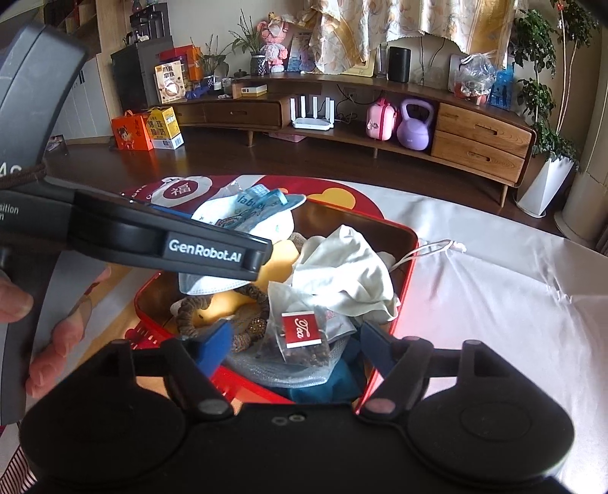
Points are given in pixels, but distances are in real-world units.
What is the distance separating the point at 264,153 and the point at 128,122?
121.6 centimetres

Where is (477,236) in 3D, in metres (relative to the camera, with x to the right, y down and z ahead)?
(0.235, -0.029, 0.317)

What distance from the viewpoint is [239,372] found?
15.8 centimetres

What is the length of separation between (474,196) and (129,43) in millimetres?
2782

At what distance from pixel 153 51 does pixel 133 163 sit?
0.908 meters

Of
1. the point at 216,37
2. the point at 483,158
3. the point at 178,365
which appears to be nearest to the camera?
the point at 178,365

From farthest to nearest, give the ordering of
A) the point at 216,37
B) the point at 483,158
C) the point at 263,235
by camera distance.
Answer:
the point at 216,37 → the point at 483,158 → the point at 263,235

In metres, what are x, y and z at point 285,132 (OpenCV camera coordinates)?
(-0.073, -0.722, 1.515)

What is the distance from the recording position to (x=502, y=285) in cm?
25.6

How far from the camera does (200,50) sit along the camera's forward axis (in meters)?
1.606

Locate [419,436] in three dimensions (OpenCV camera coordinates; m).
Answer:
(0.024, 0.035, 0.044)

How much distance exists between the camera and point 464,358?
0.074m

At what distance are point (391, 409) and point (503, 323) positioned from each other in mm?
252

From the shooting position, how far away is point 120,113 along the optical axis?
2.014 metres

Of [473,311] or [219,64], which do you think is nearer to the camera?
[473,311]

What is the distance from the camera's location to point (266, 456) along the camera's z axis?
0.042m

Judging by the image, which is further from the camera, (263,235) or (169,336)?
(263,235)

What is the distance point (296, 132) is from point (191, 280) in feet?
4.918

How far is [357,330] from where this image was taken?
7.03 inches

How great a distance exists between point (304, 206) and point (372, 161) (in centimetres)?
136.6

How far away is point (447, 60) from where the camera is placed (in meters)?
1.101

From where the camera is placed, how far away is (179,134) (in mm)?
1794
